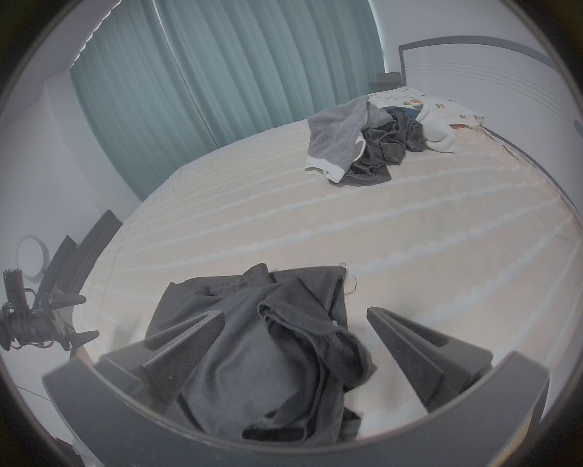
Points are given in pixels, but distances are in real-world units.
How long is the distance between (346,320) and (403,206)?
0.193 metres

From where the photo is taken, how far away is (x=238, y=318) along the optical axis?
0.146m

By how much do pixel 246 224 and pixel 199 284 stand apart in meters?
0.137

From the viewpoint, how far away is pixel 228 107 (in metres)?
1.133

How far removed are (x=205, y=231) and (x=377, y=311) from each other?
1.150ft

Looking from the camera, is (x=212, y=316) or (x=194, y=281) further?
(x=194, y=281)

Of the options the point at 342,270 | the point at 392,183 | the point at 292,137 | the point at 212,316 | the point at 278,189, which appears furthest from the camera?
the point at 292,137

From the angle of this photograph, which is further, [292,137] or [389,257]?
[292,137]

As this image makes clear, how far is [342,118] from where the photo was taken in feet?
1.005

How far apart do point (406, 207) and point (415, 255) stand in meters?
0.090

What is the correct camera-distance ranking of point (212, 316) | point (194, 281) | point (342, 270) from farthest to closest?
point (194, 281) > point (342, 270) > point (212, 316)

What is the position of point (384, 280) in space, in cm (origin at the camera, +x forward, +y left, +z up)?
(15.7, -10.5, -5.2)

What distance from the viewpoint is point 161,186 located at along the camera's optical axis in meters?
0.987

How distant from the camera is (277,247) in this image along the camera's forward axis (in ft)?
0.773

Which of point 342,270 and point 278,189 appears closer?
point 342,270

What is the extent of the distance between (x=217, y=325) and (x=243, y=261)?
0.159 m

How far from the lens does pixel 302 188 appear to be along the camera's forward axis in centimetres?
32.6

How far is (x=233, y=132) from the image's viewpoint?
1313 mm

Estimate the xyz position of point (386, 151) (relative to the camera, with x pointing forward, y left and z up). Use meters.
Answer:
(0.283, -0.205, 0.176)

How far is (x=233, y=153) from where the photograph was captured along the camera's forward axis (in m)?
0.799

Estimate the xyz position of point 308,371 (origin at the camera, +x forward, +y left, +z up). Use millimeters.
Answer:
(107, -14, -116)

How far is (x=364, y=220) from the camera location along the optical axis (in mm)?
223

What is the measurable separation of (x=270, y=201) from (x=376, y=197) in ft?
0.683
